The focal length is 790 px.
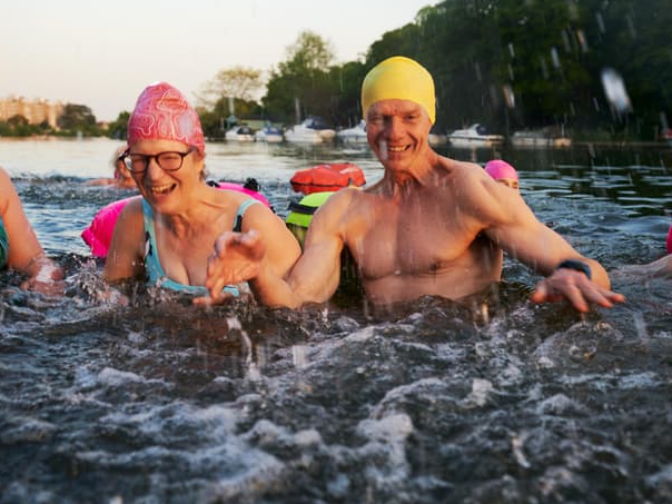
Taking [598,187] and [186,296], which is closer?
[186,296]

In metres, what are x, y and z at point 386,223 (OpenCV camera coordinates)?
(0.36, -0.20, 5.53)

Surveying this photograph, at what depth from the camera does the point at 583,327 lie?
195 inches

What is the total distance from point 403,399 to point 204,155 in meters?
2.30

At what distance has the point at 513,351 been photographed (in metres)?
4.54

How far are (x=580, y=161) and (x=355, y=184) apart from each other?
22.1 meters

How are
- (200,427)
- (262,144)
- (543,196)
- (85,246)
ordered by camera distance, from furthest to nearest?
(262,144) > (543,196) > (85,246) > (200,427)

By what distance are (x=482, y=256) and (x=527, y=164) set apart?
26.1m

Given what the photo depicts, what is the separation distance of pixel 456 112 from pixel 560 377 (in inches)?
2946

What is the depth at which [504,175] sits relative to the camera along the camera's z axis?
9.96 m

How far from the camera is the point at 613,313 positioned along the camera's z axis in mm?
5544

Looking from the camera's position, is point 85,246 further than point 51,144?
No

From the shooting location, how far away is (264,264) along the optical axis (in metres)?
4.61

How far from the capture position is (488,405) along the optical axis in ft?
12.0

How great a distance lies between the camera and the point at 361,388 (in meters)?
3.93

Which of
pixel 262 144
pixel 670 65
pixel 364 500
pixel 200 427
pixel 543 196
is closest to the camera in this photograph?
pixel 364 500

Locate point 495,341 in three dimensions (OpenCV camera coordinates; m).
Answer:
(0.96, 0.54, 4.74)

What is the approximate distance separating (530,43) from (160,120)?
61.1 meters

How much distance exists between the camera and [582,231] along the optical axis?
1157 centimetres

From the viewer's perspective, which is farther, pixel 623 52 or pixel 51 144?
pixel 51 144

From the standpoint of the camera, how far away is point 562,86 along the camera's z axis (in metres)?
57.9

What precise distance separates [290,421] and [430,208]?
2305 mm

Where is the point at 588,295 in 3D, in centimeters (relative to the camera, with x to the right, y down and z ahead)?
(133, 23, 412)
